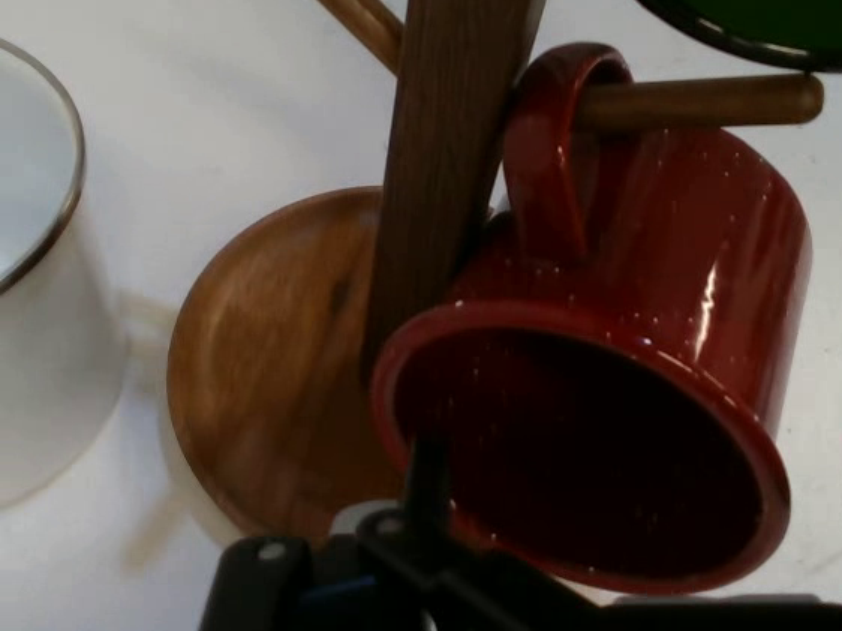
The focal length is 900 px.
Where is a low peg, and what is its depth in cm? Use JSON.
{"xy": [706, 98], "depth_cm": 17.4}
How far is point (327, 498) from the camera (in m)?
0.28
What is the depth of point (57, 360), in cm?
24.4
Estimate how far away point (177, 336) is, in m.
0.29
